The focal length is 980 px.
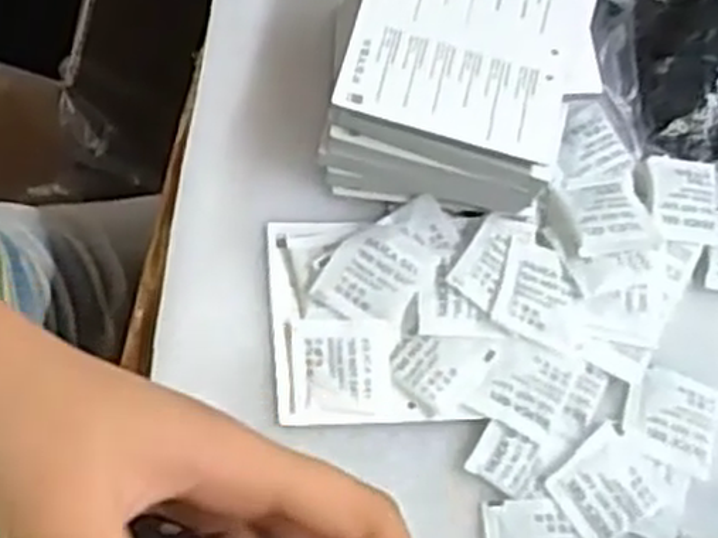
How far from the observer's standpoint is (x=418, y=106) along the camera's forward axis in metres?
0.413

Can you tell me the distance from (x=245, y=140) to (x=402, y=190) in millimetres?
76

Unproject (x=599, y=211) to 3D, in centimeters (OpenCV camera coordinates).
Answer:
(10.4, -2.5, 45.6)

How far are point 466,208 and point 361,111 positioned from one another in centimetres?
7.5

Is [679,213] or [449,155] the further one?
[679,213]

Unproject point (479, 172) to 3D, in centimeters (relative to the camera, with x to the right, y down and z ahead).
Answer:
(4.8, -4.0, 41.6)

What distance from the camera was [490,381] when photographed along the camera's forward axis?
16.66 inches

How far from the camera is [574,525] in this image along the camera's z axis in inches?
16.17

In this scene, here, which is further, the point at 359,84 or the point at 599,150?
the point at 599,150

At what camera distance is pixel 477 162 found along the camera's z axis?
41.3cm

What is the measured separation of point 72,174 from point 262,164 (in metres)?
0.278

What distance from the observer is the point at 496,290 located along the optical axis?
0.433 m

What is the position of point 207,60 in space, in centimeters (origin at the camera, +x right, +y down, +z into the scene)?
(-7.3, -9.9, 46.2)

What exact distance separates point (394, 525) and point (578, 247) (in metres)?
0.228

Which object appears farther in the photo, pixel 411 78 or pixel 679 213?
pixel 679 213

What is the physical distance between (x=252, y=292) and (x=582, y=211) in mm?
150

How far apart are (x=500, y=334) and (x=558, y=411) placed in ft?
0.129

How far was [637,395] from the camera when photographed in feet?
1.433

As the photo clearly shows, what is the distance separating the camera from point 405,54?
0.420 m

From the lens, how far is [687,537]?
0.423 meters

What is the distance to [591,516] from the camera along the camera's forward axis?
414 mm
